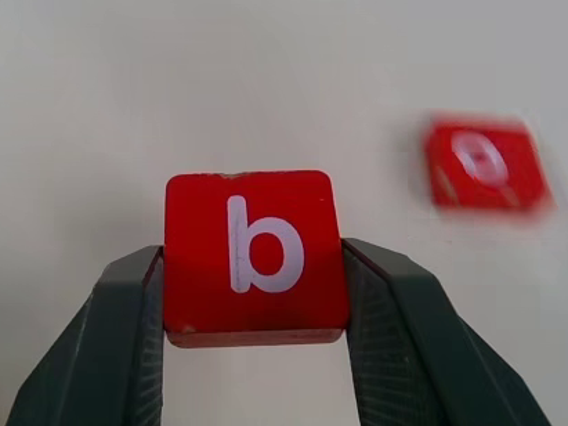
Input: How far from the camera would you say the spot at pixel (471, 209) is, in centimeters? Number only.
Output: 16.7
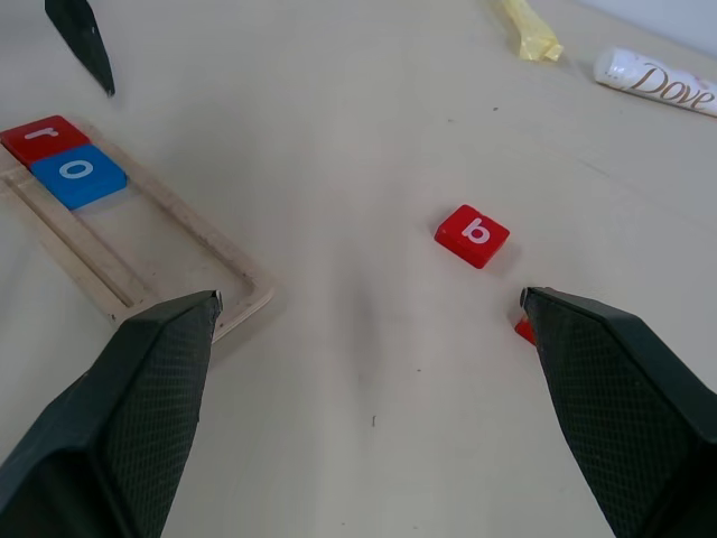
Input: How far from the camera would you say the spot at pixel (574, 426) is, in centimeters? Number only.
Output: 8.1
